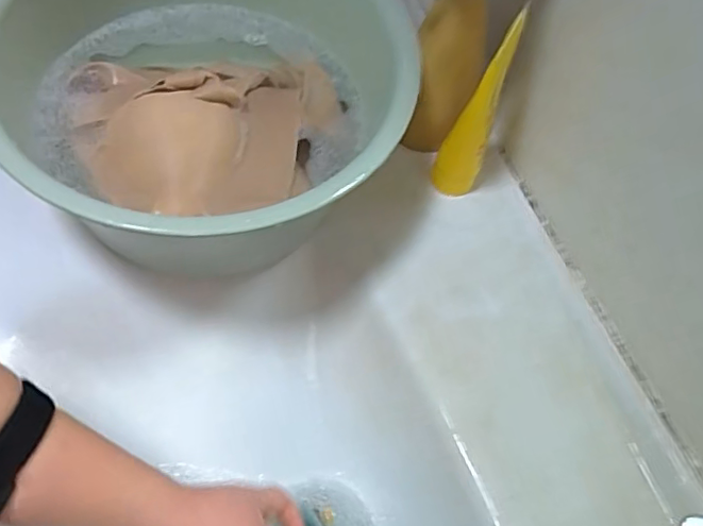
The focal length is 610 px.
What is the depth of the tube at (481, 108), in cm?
46.1
